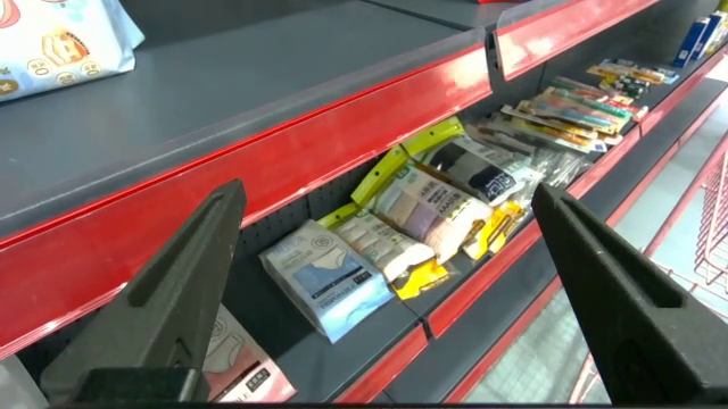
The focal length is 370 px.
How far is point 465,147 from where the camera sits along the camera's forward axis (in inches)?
28.89

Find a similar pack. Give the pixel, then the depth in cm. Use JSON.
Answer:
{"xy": [57, 46], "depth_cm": 21.1}

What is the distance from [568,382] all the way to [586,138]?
656 millimetres

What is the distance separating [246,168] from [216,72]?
3.58 inches

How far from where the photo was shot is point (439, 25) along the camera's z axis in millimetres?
297

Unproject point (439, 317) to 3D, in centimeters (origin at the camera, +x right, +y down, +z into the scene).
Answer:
(12.5, 17.3, 59.9)

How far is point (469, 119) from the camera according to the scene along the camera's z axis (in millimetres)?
899

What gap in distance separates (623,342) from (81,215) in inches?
7.52

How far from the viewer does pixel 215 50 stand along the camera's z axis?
271mm

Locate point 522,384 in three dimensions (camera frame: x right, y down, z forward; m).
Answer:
(0.435, 0.473, 1.001)

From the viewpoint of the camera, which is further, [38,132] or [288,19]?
[288,19]

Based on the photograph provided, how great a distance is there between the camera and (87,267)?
0.16m

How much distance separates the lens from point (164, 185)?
0.17 m

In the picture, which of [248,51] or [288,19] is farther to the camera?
[288,19]

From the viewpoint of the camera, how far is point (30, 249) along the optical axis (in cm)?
14.4

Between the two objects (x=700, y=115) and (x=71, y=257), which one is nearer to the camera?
(x=71, y=257)

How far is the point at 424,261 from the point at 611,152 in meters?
0.60

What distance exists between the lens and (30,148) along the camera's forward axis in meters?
0.18
